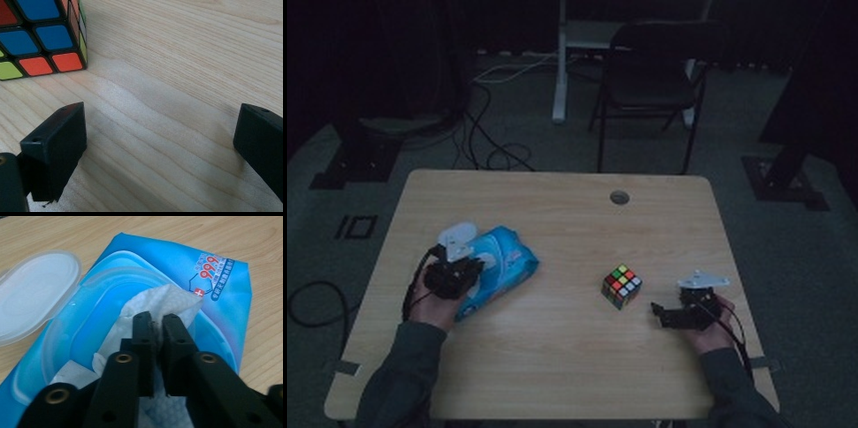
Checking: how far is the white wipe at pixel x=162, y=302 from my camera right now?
10.4 centimeters
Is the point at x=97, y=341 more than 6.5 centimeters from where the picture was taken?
Yes
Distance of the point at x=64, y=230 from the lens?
28.3 centimeters
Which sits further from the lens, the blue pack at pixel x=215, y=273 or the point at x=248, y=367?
The point at x=248, y=367
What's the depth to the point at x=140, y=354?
7.7 centimeters
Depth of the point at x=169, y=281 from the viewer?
14.0 centimeters
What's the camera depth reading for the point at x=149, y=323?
9.4 centimeters
